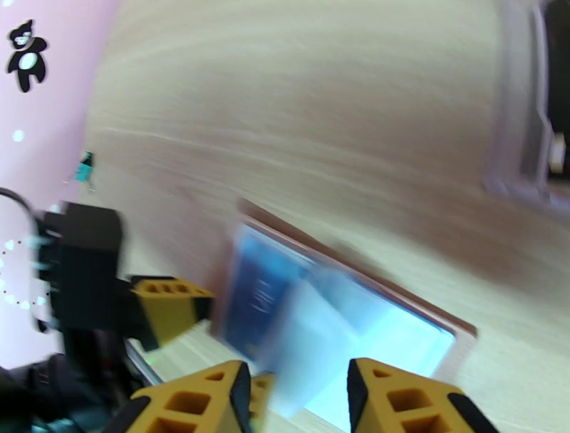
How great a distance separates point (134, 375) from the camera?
14.2 centimetres

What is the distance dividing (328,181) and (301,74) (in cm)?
6.5

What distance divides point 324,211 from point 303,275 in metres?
0.04

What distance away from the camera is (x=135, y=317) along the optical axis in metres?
0.18

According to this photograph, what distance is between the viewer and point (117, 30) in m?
0.32

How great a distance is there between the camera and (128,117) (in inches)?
11.14

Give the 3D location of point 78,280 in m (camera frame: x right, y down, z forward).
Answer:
(-0.084, 0.022, 0.091)

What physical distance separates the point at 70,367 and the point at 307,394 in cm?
15.1

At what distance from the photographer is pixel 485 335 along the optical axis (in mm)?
114

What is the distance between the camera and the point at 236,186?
19.3cm

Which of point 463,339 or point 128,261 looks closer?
point 463,339

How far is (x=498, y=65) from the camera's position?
0.10 metres

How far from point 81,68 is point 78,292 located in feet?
1.71

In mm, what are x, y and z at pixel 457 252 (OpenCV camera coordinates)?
(75, 13, 122)

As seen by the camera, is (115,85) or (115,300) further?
(115,85)

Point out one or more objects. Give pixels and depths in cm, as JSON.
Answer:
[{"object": "loose sleeve leaf", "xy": [313, 334], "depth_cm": 16.0}]

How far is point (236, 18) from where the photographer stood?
7.14 inches

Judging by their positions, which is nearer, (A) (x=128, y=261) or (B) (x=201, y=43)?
(B) (x=201, y=43)
